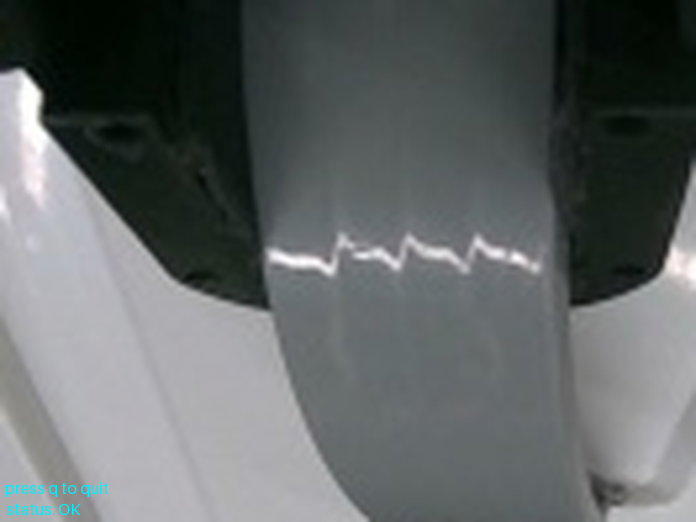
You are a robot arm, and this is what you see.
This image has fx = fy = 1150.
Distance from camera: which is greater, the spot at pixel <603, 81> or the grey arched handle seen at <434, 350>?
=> When the spot at pixel <603, 81> and the grey arched handle seen at <434, 350> are compared by camera distance, the farther is the grey arched handle seen at <434, 350>.
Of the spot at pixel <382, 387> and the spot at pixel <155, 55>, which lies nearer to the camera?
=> Of the spot at pixel <382, 387> and the spot at pixel <155, 55>, the lower depth value goes to the spot at pixel <155, 55>.
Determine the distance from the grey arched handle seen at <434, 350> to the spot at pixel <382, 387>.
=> The distance from the grey arched handle seen at <434, 350> to the spot at pixel <382, 387> is 0.009 meters.
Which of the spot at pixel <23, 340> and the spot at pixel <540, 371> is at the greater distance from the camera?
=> Of the spot at pixel <23, 340> and the spot at pixel <540, 371>, the camera is farther from the spot at pixel <23, 340>.
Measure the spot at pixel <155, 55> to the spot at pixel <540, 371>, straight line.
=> Taking depth into account, the spot at pixel <155, 55> and the spot at pixel <540, 371> are 0.048 meters apart.
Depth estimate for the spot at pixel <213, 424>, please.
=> The spot at pixel <213, 424> appears at a camera distance of 0.228 meters.
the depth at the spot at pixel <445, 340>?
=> The spot at pixel <445, 340> appears at a camera distance of 0.104 meters.
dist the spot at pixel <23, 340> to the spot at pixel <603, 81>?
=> The straight-line distance between the spot at pixel <23, 340> and the spot at pixel <603, 81> is 0.167 meters.
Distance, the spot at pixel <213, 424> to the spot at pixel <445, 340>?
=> The estimated distance from the spot at pixel <445, 340> to the spot at pixel <213, 424> is 0.131 meters.
